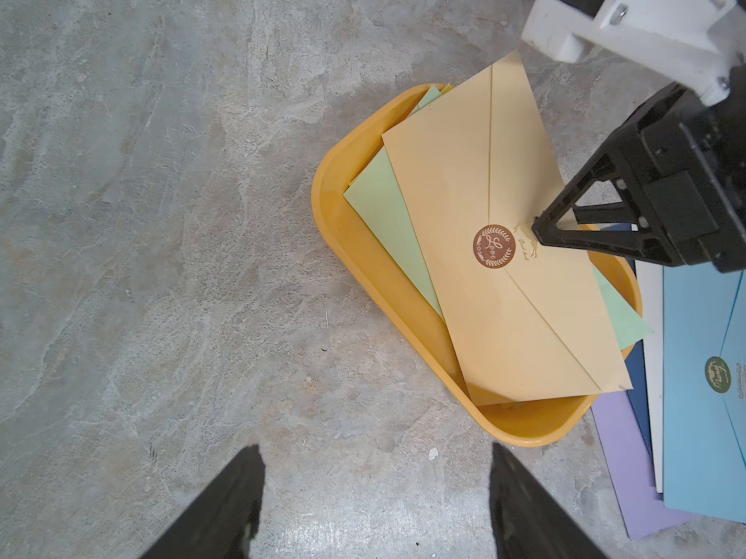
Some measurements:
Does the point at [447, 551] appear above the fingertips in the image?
No.

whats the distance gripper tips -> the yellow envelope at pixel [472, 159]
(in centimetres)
22.4 cm.

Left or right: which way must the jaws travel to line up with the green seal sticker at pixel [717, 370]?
Right.

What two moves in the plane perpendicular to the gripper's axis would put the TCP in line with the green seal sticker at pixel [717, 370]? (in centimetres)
31.5 cm to the right, 14.6 cm down.

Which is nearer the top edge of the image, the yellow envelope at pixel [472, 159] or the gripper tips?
The yellow envelope at pixel [472, 159].

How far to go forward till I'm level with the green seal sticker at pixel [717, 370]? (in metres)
0.183 m.

